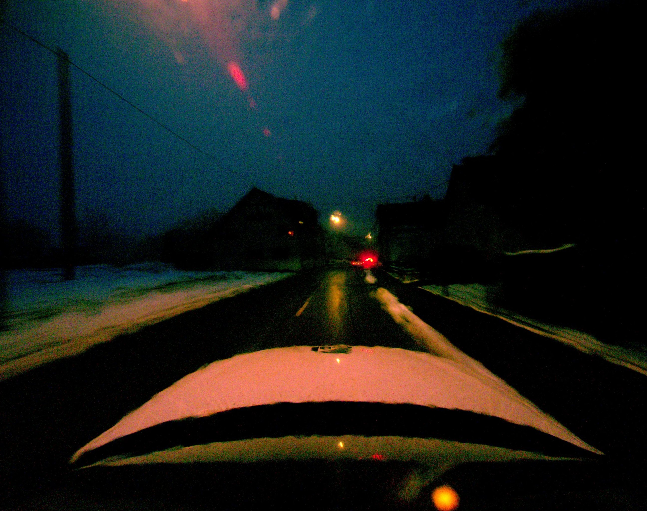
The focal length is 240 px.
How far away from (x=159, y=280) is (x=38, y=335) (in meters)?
6.32

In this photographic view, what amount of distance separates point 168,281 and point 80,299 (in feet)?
10.9

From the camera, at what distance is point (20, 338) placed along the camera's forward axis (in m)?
4.03

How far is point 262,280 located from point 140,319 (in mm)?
8699

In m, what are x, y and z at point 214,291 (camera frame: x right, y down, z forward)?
(-4.50, 1.45, 9.59)

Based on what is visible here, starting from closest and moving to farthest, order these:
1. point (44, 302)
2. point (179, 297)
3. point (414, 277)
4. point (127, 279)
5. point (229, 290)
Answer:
point (44, 302) → point (179, 297) → point (229, 290) → point (127, 279) → point (414, 277)

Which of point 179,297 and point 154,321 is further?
point 179,297

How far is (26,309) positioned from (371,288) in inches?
424

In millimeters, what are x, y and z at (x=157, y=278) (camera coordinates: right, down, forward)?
(-8039, 1116, 11419)

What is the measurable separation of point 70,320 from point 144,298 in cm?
228

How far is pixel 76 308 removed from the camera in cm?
575

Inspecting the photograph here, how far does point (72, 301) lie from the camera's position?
6175 mm

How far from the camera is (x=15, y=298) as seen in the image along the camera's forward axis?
21.3 feet

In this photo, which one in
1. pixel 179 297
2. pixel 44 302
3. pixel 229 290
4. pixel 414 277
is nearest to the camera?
pixel 44 302

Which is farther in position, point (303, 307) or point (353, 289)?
point (353, 289)

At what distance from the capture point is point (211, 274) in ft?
48.2

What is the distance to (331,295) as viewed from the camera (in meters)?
9.26

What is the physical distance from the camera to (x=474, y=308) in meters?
6.11

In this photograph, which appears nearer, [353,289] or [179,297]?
[179,297]

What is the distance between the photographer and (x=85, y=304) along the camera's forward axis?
6.02 metres

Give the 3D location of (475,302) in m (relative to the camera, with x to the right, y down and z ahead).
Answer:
(3.93, 1.27, 6.44)

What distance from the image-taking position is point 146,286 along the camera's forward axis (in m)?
8.65

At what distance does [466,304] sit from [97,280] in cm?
1461
